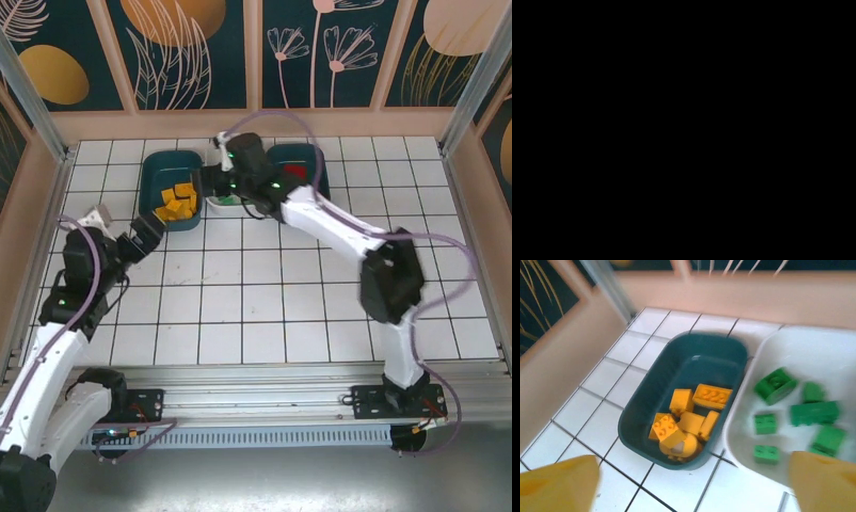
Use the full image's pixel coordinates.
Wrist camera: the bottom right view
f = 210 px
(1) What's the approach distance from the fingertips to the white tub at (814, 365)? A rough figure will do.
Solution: 26 centimeters from the fingertips.
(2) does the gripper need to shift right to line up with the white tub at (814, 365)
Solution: Yes
